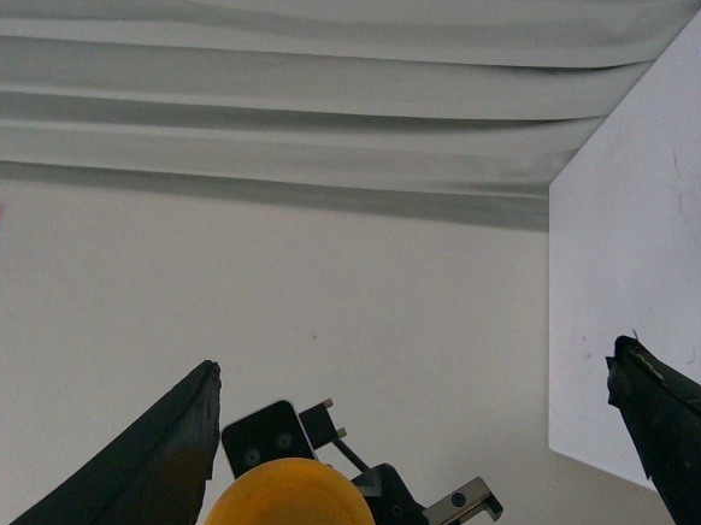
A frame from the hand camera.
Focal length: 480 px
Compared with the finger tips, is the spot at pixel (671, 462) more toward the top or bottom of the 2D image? bottom
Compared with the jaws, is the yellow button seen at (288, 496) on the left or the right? left
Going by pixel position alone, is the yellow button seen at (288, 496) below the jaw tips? yes
